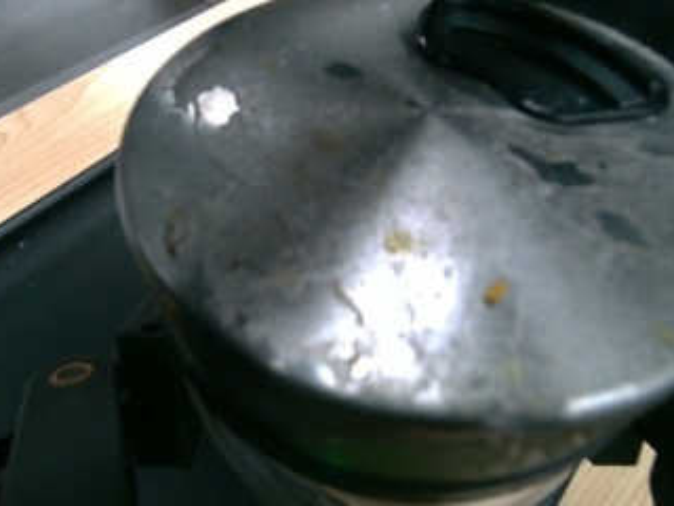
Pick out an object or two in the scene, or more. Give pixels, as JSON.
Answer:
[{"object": "metal lid", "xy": [441, 222]}]

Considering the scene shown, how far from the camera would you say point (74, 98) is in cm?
21.8

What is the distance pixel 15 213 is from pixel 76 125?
0.056m

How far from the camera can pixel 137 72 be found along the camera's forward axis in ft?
0.756

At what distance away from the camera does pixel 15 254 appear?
0.162 m

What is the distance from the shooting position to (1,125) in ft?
0.675

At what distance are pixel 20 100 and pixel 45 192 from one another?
1.538 meters

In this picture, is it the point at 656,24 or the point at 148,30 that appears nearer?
the point at 656,24

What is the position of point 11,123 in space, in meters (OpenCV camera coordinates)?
(-0.152, -0.061, 0.206)

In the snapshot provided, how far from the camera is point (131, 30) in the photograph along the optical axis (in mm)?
1613

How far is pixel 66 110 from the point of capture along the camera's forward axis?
21.2 cm

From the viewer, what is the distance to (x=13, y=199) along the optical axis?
0.179 meters

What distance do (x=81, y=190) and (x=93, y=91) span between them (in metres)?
0.073

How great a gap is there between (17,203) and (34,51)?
1772mm

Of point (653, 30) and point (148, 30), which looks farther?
point (148, 30)

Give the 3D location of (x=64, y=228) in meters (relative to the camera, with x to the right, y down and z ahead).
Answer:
(-0.103, -0.009, 0.168)

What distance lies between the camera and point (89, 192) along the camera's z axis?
0.179 metres
